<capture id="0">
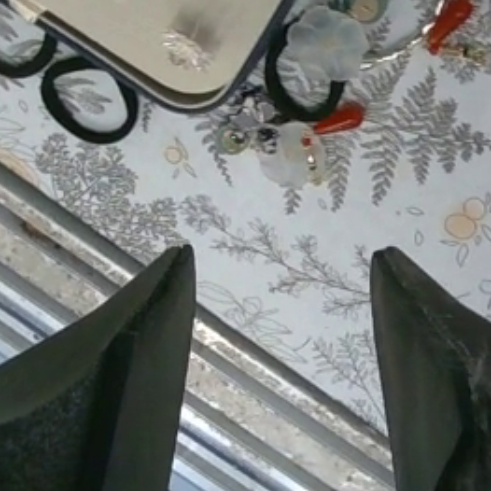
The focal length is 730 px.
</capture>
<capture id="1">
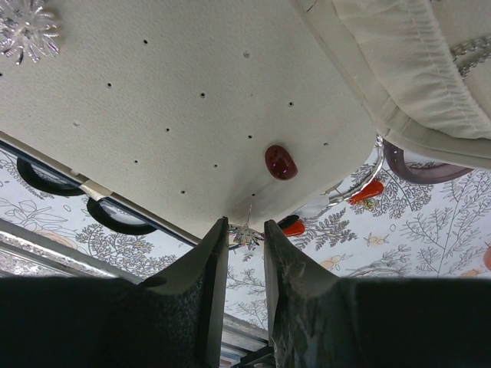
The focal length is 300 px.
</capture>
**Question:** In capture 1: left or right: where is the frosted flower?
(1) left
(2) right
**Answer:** 1

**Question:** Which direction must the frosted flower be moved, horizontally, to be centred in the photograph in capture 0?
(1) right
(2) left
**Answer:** 2

